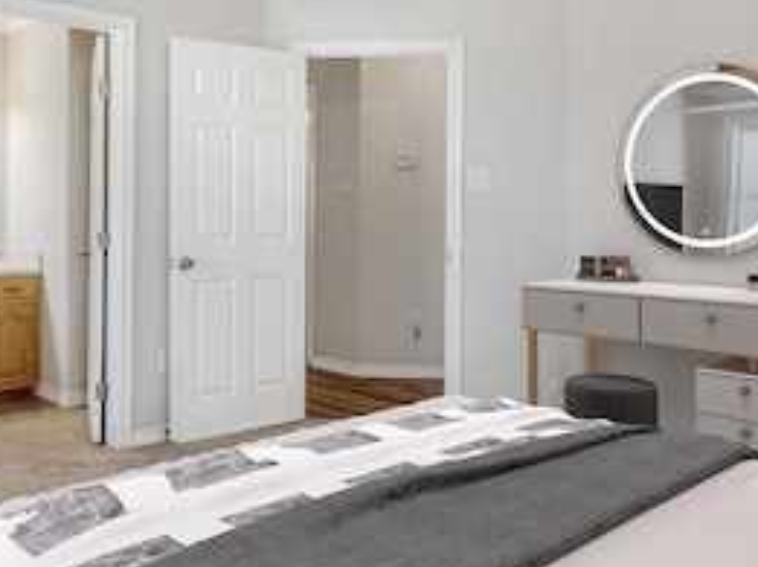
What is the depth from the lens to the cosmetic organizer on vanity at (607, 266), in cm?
444.5
